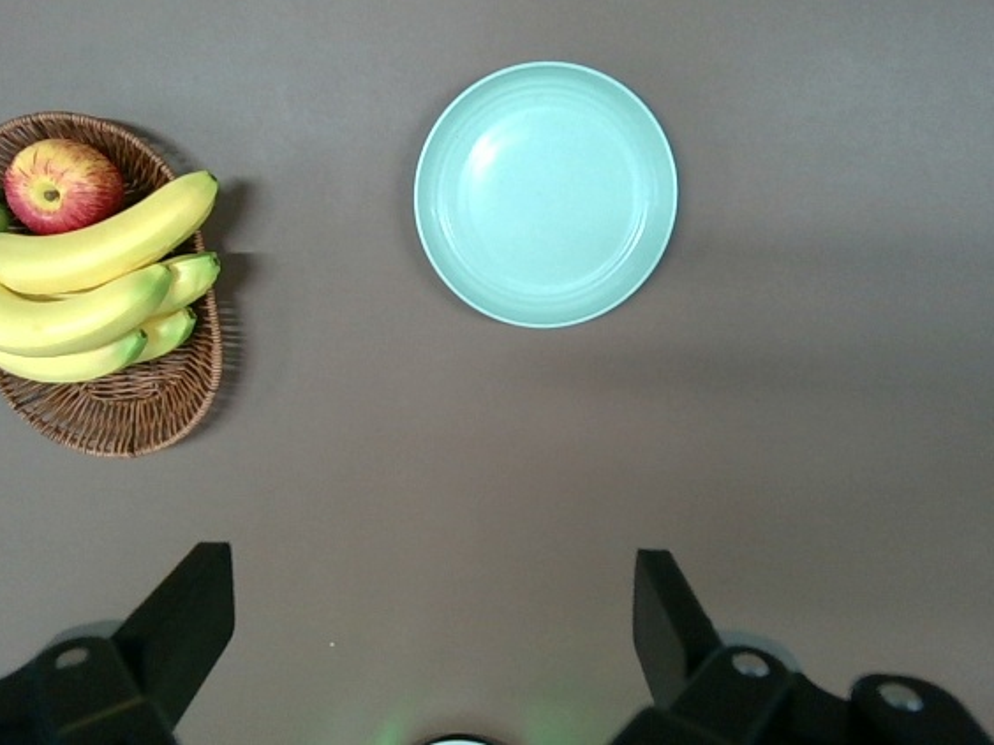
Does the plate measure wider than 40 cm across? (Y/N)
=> N
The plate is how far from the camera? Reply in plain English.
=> I'd estimate 53.5 cm.
